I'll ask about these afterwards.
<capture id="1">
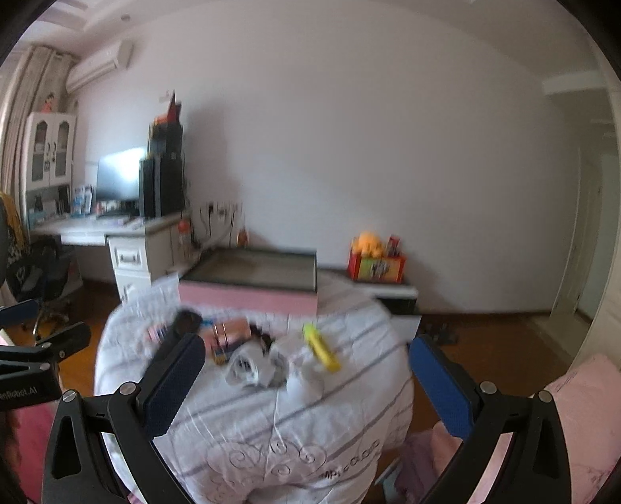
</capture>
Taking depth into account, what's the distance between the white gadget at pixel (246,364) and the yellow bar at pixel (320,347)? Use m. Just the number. 0.1
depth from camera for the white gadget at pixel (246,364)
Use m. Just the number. 0.3
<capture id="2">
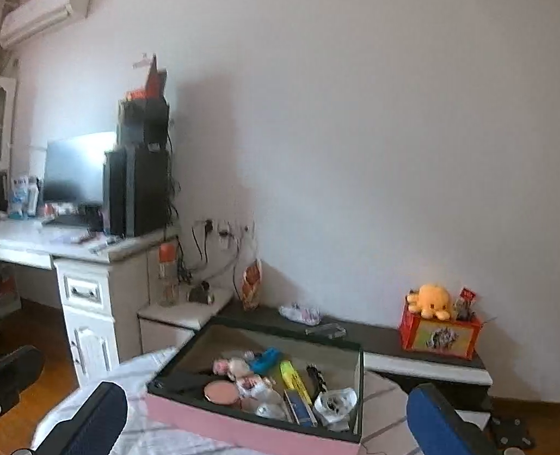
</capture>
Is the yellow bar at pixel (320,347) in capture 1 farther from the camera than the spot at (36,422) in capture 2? No.
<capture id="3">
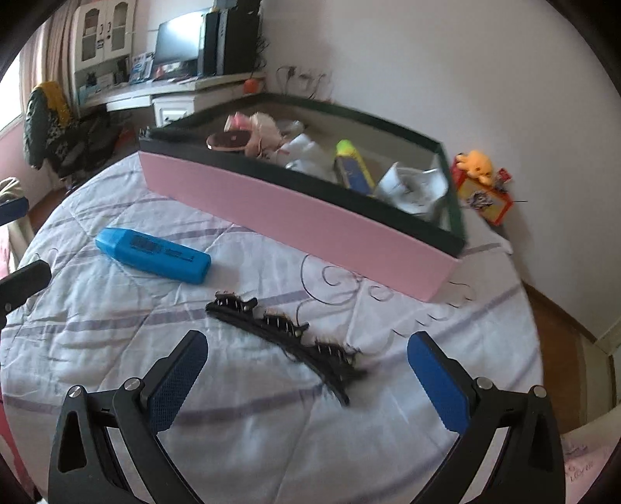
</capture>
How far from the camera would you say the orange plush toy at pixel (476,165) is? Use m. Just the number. 0.8
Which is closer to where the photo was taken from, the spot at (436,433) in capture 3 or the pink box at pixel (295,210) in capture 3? spot at (436,433) in capture 3
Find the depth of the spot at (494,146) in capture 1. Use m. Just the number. 1.4
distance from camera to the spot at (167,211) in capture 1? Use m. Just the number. 1.3
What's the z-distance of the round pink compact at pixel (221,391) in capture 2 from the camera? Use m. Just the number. 0.4
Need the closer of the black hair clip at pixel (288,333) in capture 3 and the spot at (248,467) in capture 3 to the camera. spot at (248,467) in capture 3
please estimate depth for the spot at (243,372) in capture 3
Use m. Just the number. 0.1
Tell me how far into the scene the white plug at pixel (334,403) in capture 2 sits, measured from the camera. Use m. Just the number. 0.4
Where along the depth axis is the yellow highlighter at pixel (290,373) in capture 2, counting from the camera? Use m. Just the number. 0.5
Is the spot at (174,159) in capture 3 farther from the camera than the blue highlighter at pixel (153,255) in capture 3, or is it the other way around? spot at (174,159) in capture 3
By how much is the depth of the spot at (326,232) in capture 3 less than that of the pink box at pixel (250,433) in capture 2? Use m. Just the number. 0.2
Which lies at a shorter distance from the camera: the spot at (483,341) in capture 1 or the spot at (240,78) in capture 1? spot at (240,78) in capture 1
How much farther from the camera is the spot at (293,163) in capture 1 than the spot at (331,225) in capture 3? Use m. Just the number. 1.3
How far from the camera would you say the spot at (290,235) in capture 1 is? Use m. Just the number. 1.6
